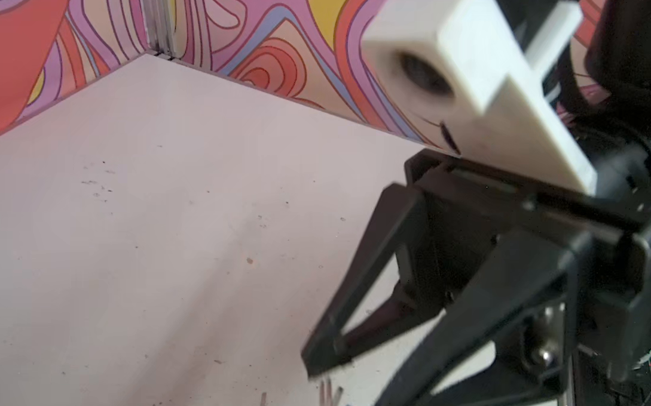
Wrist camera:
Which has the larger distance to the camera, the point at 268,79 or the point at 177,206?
point at 268,79
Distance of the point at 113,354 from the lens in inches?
13.4
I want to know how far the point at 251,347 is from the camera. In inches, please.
14.2
